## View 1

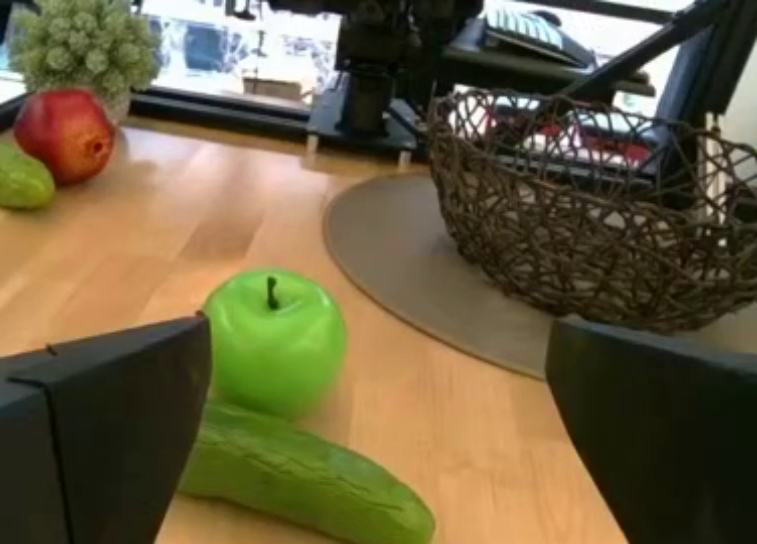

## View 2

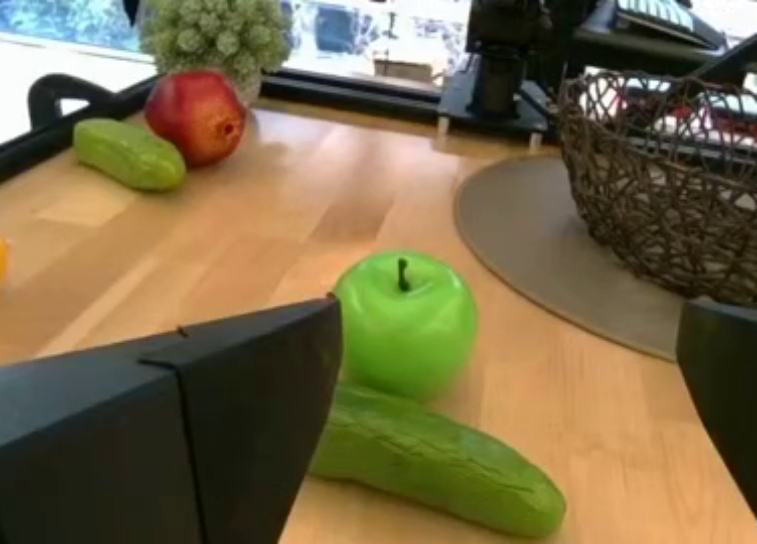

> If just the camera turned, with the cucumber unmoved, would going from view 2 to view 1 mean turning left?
No
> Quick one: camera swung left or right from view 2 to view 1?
Right
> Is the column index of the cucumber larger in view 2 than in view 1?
Yes
